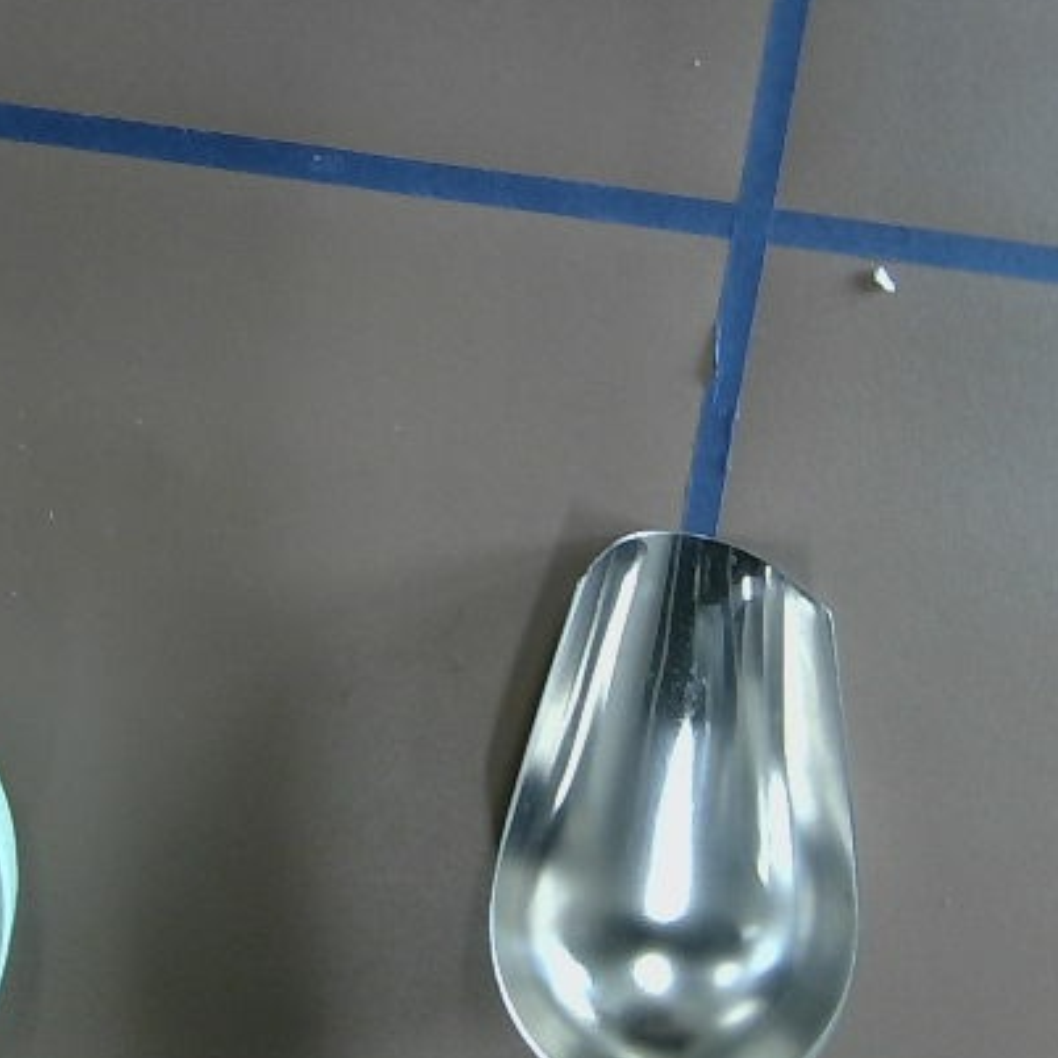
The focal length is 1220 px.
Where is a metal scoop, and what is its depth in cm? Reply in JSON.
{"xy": [672, 840], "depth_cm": 32.8}
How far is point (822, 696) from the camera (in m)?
0.337
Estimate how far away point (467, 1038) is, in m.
0.360
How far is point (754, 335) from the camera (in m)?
0.341
